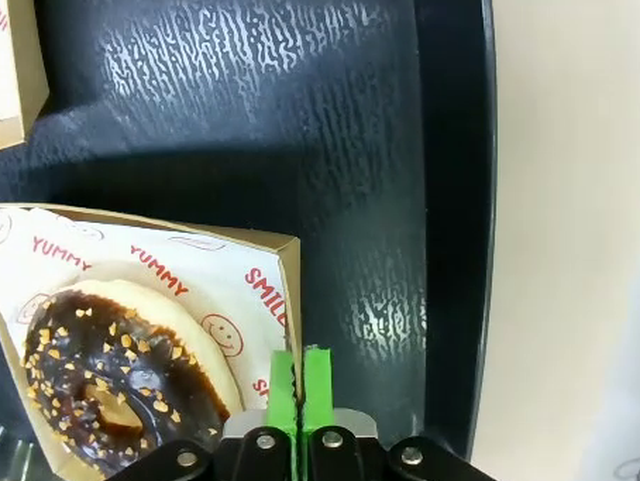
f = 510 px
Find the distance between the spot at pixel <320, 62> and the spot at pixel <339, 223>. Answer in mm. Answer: 60
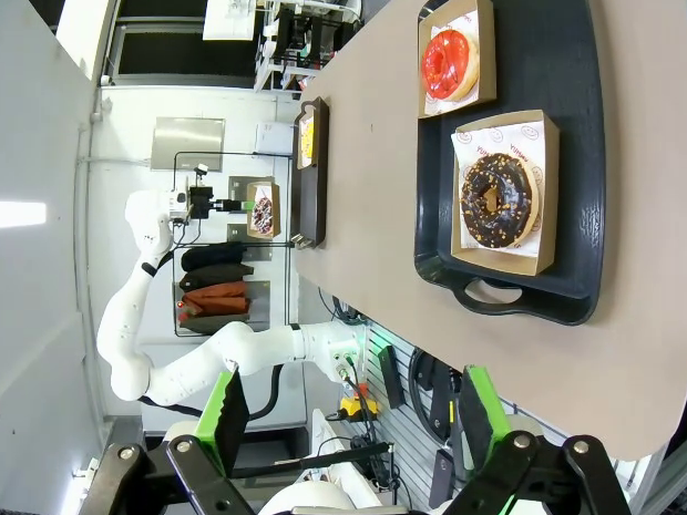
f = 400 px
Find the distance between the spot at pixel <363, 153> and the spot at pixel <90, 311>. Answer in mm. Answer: 4510
